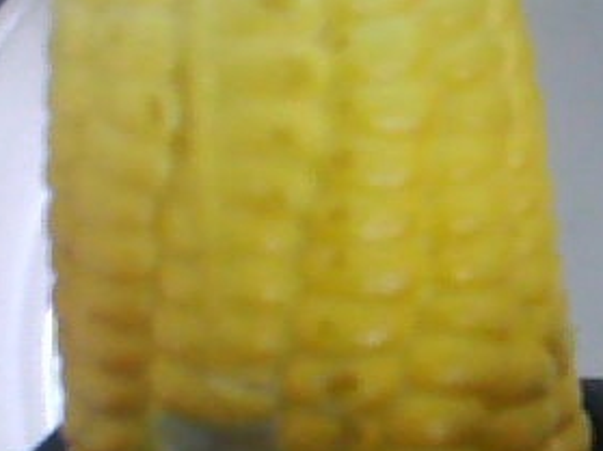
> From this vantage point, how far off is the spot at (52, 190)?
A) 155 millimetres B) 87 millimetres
B)
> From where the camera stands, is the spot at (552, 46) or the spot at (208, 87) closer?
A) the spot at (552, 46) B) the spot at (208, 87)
B)
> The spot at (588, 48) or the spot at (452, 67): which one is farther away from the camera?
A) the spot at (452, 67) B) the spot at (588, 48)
B)
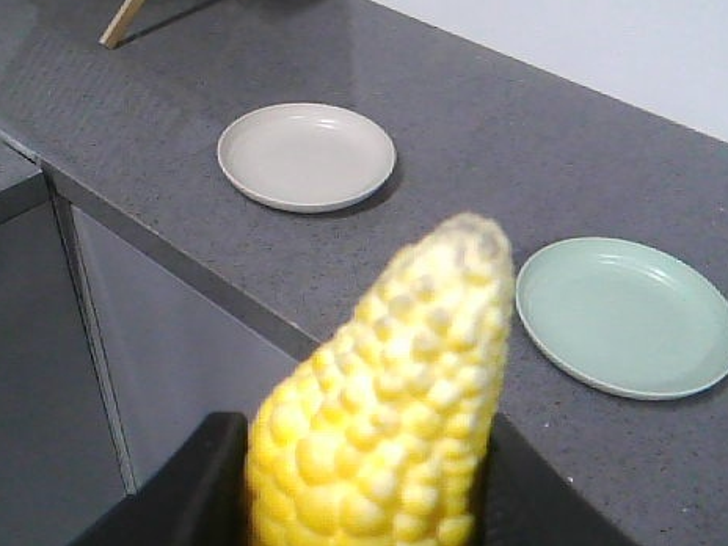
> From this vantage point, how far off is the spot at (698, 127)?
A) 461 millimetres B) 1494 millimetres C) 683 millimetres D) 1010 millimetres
D)
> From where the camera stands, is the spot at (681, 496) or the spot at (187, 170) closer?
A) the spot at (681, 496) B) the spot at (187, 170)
A)
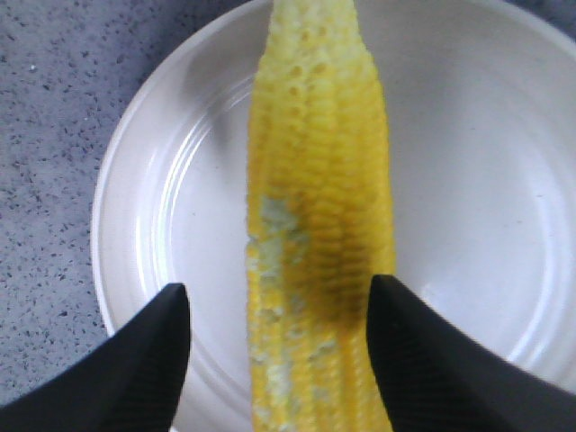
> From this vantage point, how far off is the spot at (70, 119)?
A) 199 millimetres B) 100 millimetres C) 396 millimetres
A)
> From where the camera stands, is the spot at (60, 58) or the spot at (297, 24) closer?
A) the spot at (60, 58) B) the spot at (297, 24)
B)
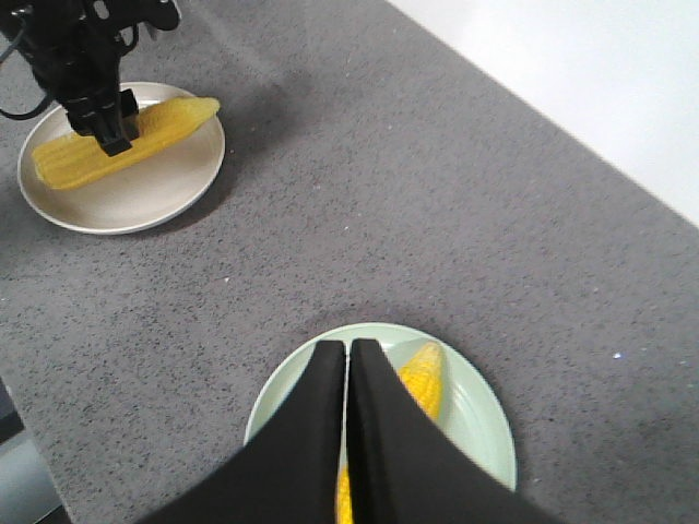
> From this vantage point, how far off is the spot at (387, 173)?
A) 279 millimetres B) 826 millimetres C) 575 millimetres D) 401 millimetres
C)
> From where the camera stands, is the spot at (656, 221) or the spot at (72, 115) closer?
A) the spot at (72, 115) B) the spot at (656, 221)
A)
